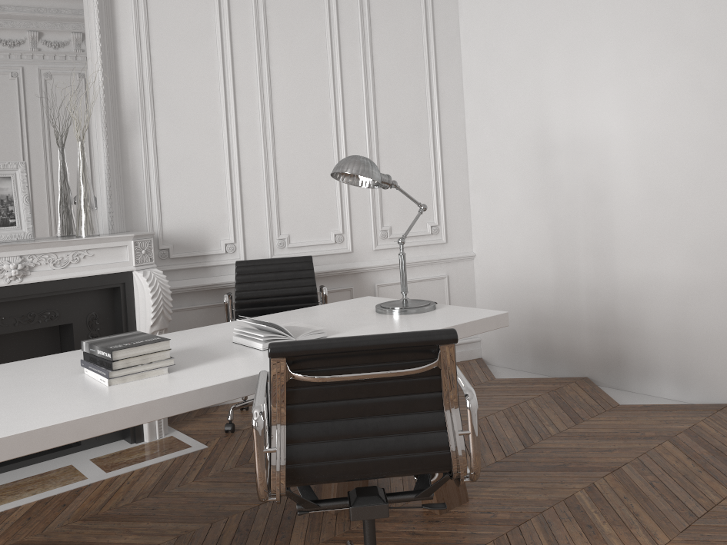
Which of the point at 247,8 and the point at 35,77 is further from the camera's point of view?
the point at 247,8

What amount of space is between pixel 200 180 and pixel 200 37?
91 cm

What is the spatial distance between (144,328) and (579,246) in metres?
2.73

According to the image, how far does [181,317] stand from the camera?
14.0ft

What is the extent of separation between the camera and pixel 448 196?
5.01 meters

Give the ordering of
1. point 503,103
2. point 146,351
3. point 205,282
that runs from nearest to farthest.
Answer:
point 146,351, point 205,282, point 503,103

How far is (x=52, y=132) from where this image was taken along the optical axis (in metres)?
3.75

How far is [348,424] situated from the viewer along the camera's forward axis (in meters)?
1.82

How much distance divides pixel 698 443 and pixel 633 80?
6.78 ft

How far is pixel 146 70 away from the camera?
4065mm

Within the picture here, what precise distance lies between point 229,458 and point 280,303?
3.29 feet

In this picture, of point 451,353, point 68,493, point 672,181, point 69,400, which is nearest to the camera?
point 451,353

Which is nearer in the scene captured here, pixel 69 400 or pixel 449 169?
pixel 69 400

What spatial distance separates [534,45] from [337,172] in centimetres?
237

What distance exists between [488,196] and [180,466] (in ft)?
9.20

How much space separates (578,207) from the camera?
4397mm

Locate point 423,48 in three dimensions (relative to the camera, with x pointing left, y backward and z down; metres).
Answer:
(-0.44, -4.83, -1.63)

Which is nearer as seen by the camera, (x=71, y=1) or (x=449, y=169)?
(x=71, y=1)

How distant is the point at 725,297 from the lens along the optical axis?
3789 mm

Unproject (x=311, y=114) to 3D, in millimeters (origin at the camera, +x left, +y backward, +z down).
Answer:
(349, -4526, -1072)

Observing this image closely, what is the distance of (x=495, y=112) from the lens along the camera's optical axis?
480 cm

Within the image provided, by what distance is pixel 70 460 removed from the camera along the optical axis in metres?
3.59

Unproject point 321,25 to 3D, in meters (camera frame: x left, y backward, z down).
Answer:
(0.28, -4.50, -1.68)
